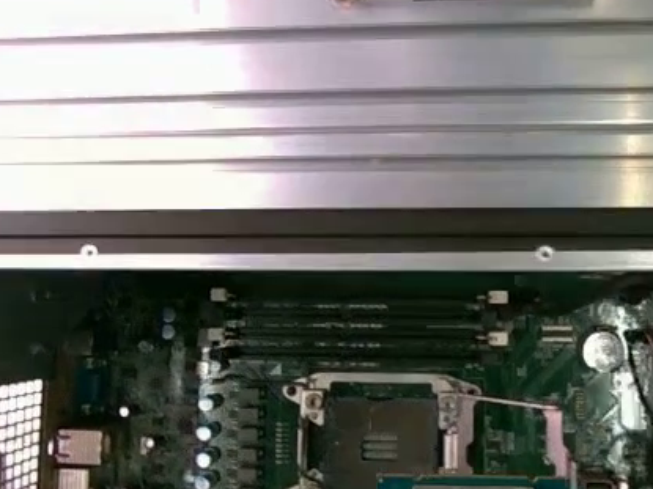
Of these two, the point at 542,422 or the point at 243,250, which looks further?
the point at 542,422

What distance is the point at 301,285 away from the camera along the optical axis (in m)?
0.32

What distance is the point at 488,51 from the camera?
1.126 ft

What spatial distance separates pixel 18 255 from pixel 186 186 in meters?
0.17

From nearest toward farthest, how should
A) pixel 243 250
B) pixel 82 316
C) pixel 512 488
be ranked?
pixel 512 488, pixel 243 250, pixel 82 316

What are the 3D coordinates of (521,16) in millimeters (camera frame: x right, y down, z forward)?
(109, -128, 342)

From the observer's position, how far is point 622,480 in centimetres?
29.8

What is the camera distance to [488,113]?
1.118 feet

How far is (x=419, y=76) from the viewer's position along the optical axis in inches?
13.69

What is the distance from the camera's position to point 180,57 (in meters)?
0.37

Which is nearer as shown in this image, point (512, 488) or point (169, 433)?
point (512, 488)

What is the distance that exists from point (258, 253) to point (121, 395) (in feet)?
0.64

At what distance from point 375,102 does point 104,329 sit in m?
0.19

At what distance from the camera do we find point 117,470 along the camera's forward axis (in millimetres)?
335

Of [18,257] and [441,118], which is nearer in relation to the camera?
[18,257]

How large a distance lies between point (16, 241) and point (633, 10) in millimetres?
324

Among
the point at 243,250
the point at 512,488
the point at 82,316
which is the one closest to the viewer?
the point at 512,488

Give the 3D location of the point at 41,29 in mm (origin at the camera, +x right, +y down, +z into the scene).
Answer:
(-168, -128, 381)

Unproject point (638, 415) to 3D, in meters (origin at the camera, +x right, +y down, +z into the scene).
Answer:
(0.156, 0.086, 0.300)

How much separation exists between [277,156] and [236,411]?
141 millimetres

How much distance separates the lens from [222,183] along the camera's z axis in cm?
36.0

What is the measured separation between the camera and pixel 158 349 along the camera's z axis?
1.110ft

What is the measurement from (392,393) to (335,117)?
15.5cm
